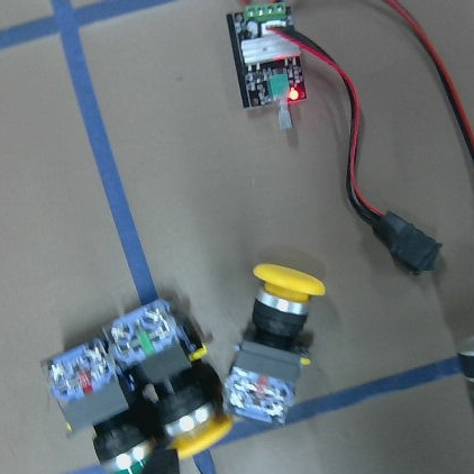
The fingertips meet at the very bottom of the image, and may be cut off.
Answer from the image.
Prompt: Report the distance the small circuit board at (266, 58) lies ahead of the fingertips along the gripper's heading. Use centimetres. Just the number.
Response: 13.2

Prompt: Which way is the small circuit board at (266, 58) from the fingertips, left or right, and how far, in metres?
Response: left: 0.028

